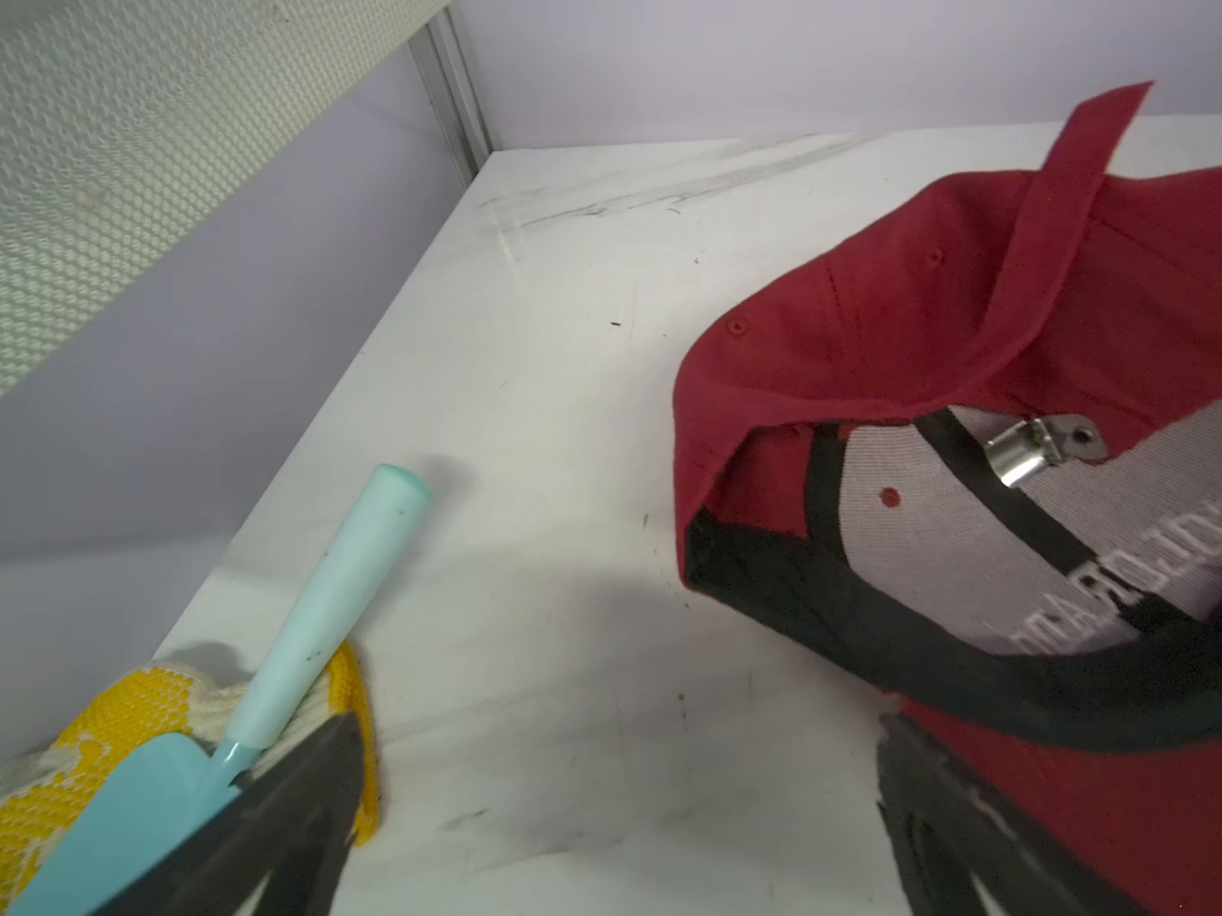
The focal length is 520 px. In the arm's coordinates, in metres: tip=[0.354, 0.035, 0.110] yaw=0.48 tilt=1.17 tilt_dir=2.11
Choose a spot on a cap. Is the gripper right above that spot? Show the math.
Cap: pixel (1023, 439)
Where the gripper would land: (667, 816)
Offset right in the image: about 0.141 m
Offset up in the image: about 0.104 m
Image right, in the arm's axes = (cos(yaw), sin(yaw)) = (cos(0.48), sin(0.48)) = (0.887, 0.462)
Image up, in the arm's axes = (-sin(yaw), cos(yaw)) = (-0.462, 0.887)
Move = offset right * image right + offset up * image up = 0.141 * (0.887, 0.462) + 0.104 * (-0.462, 0.887) = (0.077, 0.157) m
New position = tip + move = (0.354, 0.035) + (0.077, 0.157) = (0.431, 0.192) m
Length of the move = sqrt(0.077^2 + 0.157^2) = 0.175 m
Lined up (within 0.02 m)? 0.175 >= 0.02, so no
